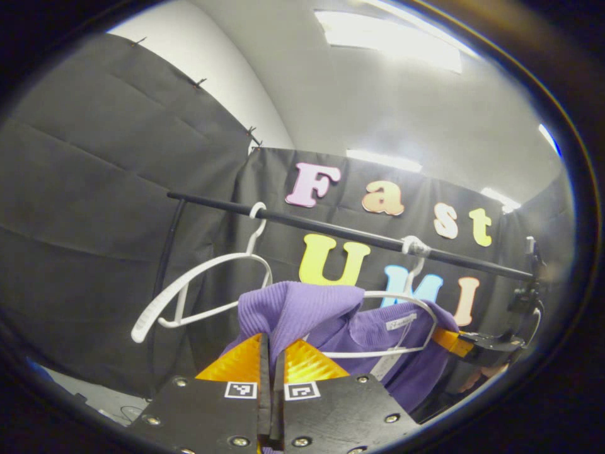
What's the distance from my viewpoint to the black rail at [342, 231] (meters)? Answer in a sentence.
In this image, the depth of the black rail at [342, 231] is roughly 0.305 m.
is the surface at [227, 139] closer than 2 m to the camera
yep
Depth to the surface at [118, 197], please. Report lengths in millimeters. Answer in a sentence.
Along the camera's viewing axis, the surface at [118, 197] is 521 mm out.
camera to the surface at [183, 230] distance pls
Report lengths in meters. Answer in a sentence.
The surface at [183, 230] sits 0.851 m from the camera.
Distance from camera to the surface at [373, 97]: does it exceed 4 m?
nope
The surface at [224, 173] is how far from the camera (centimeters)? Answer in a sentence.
From the lens, the surface at [224, 173] is about 109.6 cm away.
